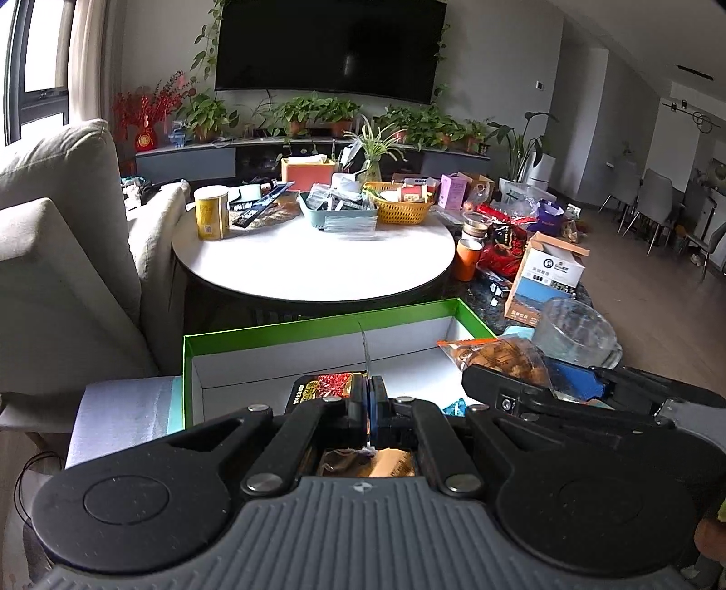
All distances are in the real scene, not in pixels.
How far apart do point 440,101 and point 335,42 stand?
985 mm

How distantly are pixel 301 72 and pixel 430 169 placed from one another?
1227 millimetres

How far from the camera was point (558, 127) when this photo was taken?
3.035m

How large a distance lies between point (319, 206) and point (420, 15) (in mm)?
2227

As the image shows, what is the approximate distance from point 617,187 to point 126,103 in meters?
4.979

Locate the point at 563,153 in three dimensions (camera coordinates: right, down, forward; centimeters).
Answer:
(239.6, -181.1, 327.2)

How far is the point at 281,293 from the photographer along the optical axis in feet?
1.981

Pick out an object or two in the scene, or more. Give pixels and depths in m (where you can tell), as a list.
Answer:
- green box [318,325]: 0.305 m
- dark red-printed packet [325,386]

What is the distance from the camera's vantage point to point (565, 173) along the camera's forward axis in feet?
11.517

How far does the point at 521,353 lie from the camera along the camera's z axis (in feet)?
0.590

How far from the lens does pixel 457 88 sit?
7.582ft

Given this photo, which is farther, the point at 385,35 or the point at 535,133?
the point at 535,133

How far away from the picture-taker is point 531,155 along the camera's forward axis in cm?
261.0

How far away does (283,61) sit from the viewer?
1.811m

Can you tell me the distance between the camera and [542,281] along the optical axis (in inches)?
27.82

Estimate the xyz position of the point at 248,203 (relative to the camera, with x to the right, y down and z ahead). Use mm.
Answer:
(-310, -274, 862)

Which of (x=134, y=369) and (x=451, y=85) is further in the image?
(x=451, y=85)

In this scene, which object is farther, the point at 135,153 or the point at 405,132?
the point at 405,132
